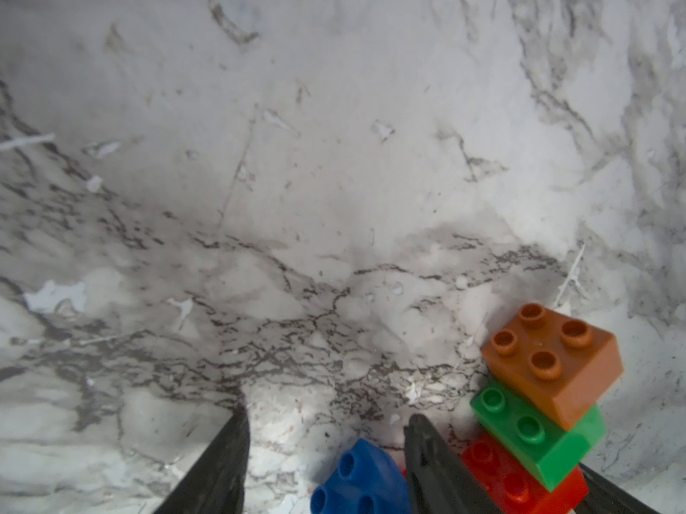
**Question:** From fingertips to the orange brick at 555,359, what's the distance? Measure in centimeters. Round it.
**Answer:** Close to 8 cm.

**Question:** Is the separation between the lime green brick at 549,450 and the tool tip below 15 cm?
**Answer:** Yep

